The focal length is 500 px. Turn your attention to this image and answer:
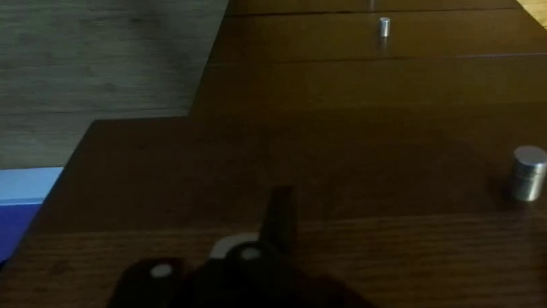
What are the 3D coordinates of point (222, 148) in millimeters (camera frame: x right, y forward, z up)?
(-21, 217, 2)

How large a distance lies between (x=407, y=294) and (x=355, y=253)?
22 millimetres

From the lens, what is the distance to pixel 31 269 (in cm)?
16.7

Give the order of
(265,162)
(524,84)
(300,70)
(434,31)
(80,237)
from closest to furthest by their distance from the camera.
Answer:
(80,237) → (265,162) → (524,84) → (300,70) → (434,31)

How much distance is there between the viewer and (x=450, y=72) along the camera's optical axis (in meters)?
0.427

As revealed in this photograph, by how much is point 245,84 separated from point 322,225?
0.281m

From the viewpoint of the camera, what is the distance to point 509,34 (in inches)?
18.89

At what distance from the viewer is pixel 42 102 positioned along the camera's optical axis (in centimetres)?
96.4

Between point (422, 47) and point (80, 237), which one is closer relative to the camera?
point (80, 237)

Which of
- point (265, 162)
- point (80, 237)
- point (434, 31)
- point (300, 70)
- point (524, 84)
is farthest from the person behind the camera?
point (434, 31)

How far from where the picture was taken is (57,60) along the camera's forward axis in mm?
918

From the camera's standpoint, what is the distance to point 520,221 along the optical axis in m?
0.164

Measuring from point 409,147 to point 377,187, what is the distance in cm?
3.1

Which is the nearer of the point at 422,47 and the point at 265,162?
the point at 265,162

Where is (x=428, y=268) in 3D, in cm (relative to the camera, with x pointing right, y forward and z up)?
(4.8, 15.1, -3.6)

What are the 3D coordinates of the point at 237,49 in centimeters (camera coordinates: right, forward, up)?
(-3.4, 49.8, 10.4)

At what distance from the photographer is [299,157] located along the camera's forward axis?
0.206 m

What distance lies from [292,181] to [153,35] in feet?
2.456

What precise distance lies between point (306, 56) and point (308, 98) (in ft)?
0.264

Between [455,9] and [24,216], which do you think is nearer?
[455,9]

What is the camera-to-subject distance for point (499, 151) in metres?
0.198

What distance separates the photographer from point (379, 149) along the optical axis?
0.676 ft

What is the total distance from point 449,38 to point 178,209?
0.392m
